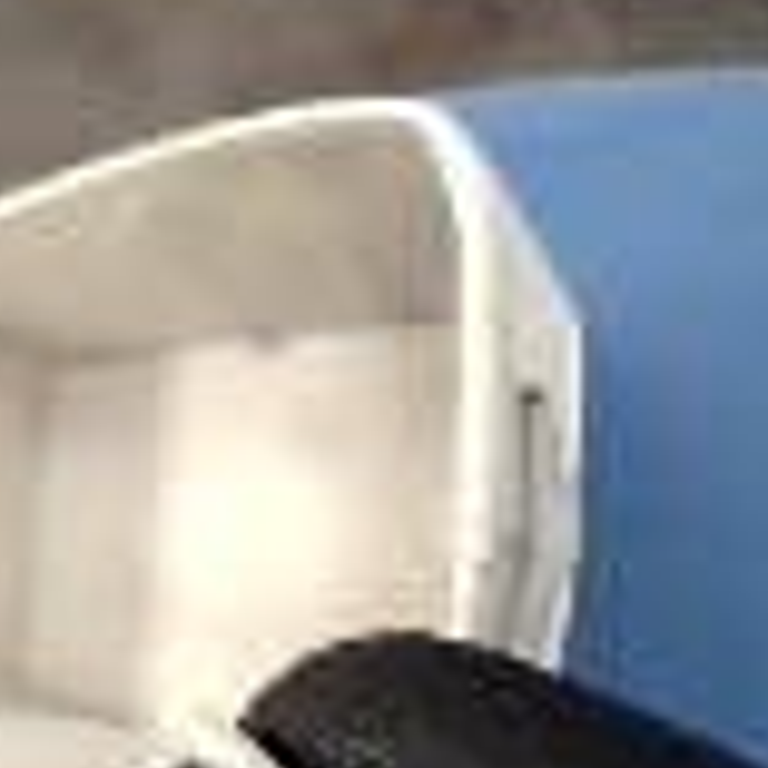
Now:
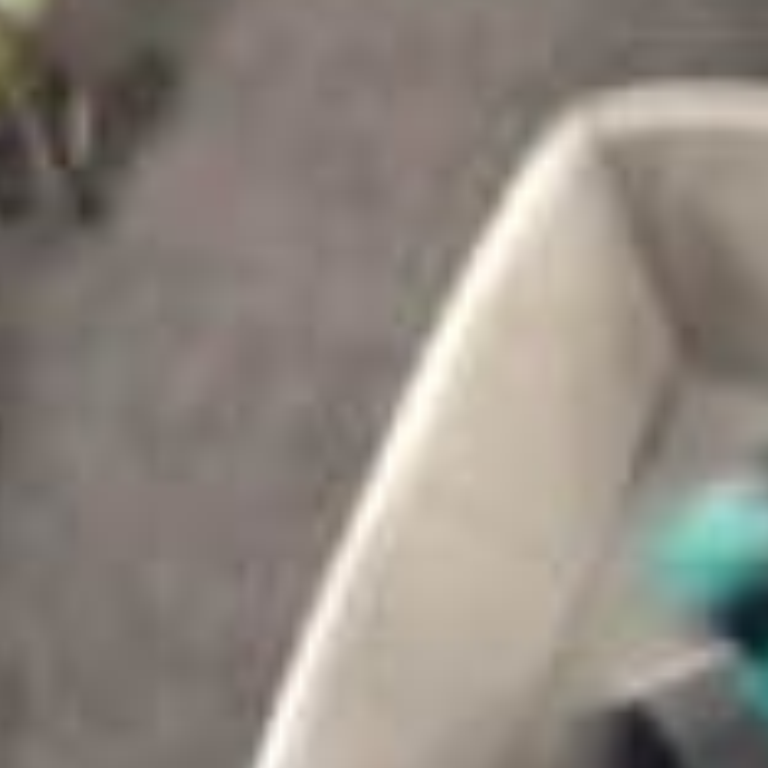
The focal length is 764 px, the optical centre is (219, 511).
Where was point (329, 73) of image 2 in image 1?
[37, 166]
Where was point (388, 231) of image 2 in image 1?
hidden
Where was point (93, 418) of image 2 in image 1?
out of view
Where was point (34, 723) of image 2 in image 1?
out of view
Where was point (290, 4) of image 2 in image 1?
out of view
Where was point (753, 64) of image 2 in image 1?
[374, 36]
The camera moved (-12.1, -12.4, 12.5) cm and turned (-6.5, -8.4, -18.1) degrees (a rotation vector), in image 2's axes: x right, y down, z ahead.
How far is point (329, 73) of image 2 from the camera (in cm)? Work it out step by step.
In image 1: (37, 166)
Lens distortion: too large to triangulate
Depth by eye ≈ 147.7 cm
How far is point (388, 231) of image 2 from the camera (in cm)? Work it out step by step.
In image 1: hidden, so can't triangulate
Depth by eye ≈ 130.5 cm
